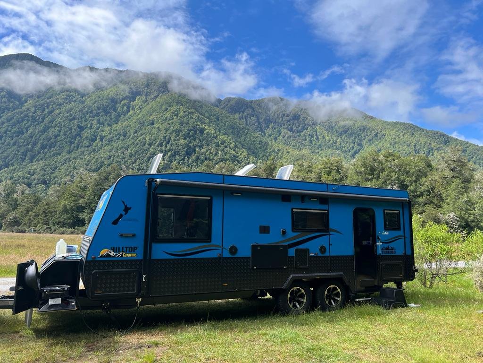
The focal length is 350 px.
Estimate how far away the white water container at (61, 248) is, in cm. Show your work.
Endpoints: (61, 239), (60, 256)
True size ~ 33.7 cm
Size in the image = sqrt((61 - 60)**2 + (256 - 239)**2) = 17 px
Depth = focal length * true size / size in the image = 350 * 33.7 / 17 = 693.8 cm
